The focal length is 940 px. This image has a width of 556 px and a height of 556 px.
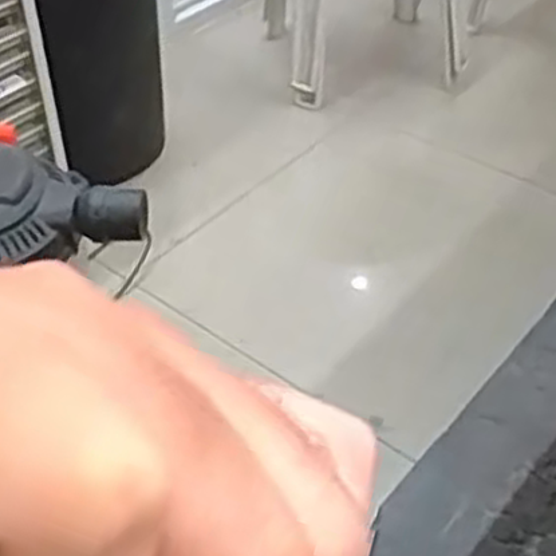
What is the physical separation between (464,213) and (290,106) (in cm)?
49.0

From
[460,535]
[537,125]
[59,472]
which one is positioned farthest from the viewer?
[537,125]

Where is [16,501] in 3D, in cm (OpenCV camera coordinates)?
(-3.0, 2.6, 11.1)

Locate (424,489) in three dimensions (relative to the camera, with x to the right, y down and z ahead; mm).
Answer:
(40, 57, 267)

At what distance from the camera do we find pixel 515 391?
0.291 metres

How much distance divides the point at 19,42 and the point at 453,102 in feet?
2.954

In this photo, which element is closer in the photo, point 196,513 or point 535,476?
point 196,513

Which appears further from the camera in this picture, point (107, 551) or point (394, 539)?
point (394, 539)

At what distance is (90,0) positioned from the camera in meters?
1.574

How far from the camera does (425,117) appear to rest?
1.805 meters

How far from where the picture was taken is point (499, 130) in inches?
68.08

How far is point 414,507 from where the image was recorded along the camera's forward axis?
10.36 inches

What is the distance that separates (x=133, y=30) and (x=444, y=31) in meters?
0.759

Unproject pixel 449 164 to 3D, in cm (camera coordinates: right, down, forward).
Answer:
(30.7, -20.6, 169.1)

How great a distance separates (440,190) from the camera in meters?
1.621

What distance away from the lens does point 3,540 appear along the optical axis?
0.111 metres

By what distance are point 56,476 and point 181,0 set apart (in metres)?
2.113

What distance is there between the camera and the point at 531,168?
1675 mm

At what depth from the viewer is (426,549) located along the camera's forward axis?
0.821 ft

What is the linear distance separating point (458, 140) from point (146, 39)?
1.991ft

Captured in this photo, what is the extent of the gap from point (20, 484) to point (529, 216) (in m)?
1.461

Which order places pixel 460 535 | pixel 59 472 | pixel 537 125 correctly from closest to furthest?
pixel 59 472 → pixel 460 535 → pixel 537 125

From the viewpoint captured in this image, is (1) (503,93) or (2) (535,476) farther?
(1) (503,93)
